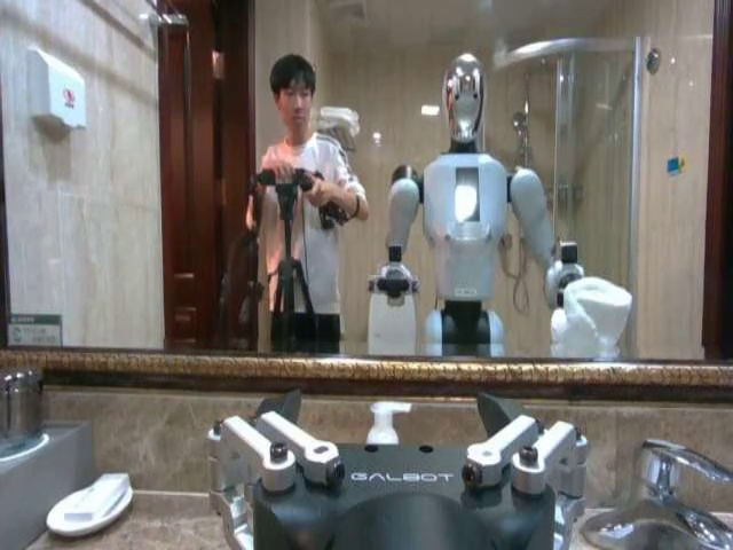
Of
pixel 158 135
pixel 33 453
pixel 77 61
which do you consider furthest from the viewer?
pixel 158 135

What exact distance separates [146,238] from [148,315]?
0.575 feet

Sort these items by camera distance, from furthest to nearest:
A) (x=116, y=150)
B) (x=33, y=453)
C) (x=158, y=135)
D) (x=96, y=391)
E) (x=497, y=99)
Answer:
(x=497, y=99) → (x=158, y=135) → (x=116, y=150) → (x=96, y=391) → (x=33, y=453)

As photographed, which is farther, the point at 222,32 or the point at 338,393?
the point at 222,32

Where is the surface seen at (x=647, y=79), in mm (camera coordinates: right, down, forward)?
(1477, -793, 1941)

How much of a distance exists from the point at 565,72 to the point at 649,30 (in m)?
0.406

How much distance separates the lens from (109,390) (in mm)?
584

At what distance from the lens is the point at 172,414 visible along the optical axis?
1.911 ft

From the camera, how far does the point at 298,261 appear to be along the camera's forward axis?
5.242 ft

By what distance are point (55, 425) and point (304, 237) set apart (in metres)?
1.082

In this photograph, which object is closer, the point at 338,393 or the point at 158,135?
the point at 338,393

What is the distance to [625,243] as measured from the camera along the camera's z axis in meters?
2.174

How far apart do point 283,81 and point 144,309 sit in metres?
0.794

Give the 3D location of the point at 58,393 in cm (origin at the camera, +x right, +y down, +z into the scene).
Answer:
(-48.7, 13.4, 58.5)

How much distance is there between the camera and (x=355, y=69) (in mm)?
2455

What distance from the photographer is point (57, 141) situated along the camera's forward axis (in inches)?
32.07

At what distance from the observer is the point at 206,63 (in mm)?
1779

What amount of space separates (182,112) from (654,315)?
253.2 centimetres

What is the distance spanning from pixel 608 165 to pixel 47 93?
258.3cm

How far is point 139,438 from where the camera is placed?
1.916 feet

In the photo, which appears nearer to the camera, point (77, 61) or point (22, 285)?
point (22, 285)

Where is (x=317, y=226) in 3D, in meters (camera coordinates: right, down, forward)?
(-0.217, -0.172, 1.596)

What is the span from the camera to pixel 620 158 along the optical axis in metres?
2.156
